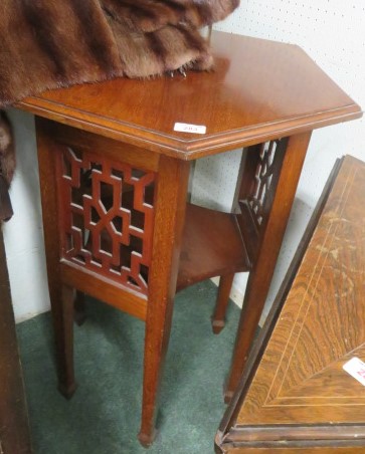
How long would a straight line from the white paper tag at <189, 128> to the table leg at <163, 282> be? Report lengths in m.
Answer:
0.34
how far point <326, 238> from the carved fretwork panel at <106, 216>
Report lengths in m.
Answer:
0.43
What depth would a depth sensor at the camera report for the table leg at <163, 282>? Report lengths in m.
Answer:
1.36
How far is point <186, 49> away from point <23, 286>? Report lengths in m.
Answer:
0.86
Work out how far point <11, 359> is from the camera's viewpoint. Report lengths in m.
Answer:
1.13
